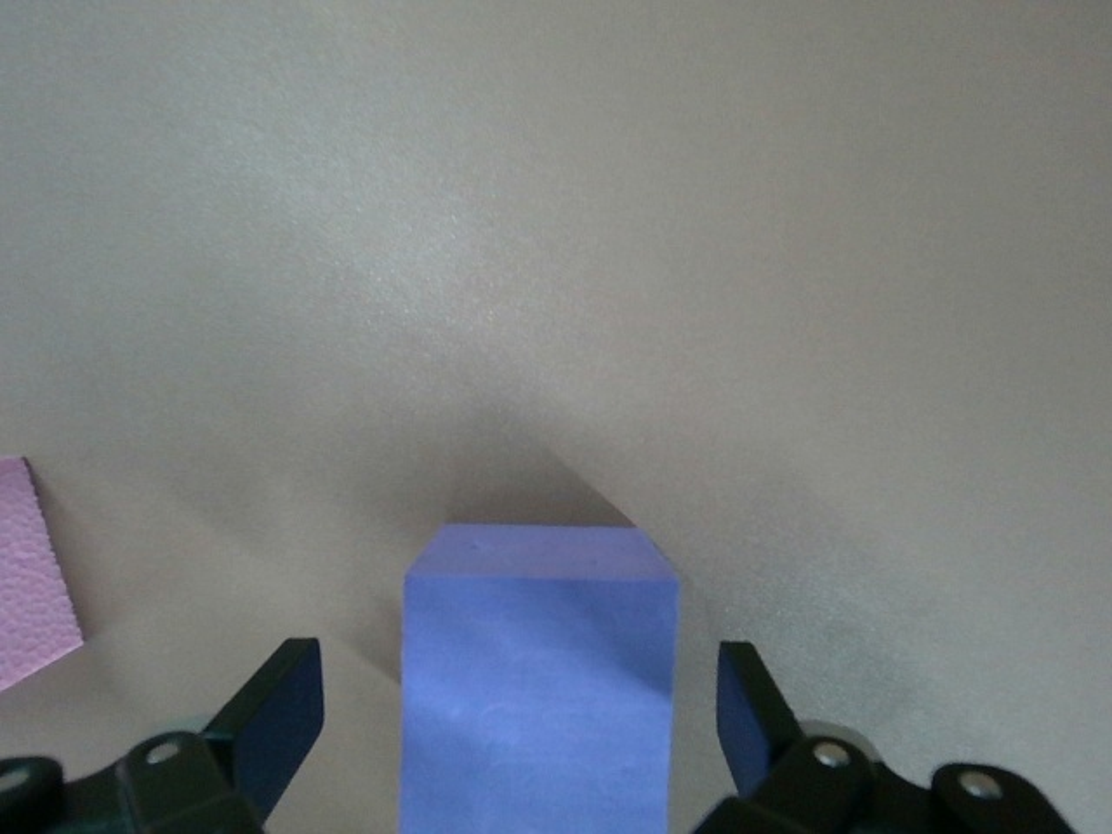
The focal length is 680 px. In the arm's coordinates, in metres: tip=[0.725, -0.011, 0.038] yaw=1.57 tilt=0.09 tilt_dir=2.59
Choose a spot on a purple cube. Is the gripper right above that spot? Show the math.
Purple cube: at (536, 680)
Where the gripper would land: (519, 678)
Gap right in the picture ≈ 0.004 m
Gap up in the picture ≈ 0.006 m
Picture right, in the arm's axes = (cos(yaw), sin(yaw)) = (cos(1.57), sin(1.57)) = (0.001, 1.000)
Picture up, in the arm's axes = (-sin(yaw), cos(yaw)) = (-1.000, 0.001)
Move = gap right * picture right + gap up * picture up = 0.004 * (0.001, 1.000) + 0.006 * (-1.000, 0.001) = (-0.006, 0.004) m
Target = tip + move = (0.725, -0.011) + (-0.006, 0.004) = (0.719, -0.007) m
Distance to move = sqrt((-0.006)^2 + 0.004^2) = 0.007 m
Lined up (within 0.02 m)? 0.007 < 0.02, so yes
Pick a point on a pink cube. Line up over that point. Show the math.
Pink cube: at (32, 575)
Where the gripper would land: (519, 678)
Gap right in the picture ≈ -0.139 m
Gap up in the picture ≈ 0.022 m
Picture right, in the arm's axes = (cos(yaw), sin(yaw)) = (cos(1.57), sin(1.57)) = (0.001, 1.000)
Picture up, in the arm's axes = (-sin(yaw), cos(yaw)) = (-1.000, 0.001)
Move = gap right * picture right + gap up * picture up = -0.139 * (0.001, 1.000) + 0.022 * (-1.000, 0.001) = (-0.022, -0.139) m
Target = tip + move = (0.725, -0.011) + (-0.022, -0.139) = (0.703, -0.150) m
Distance to move = sqrt((-0.022)^2 + (-0.139)^2) = 0.141 m
Already lined up (within 0.02 m)? 0.141 >= 0.02, so no
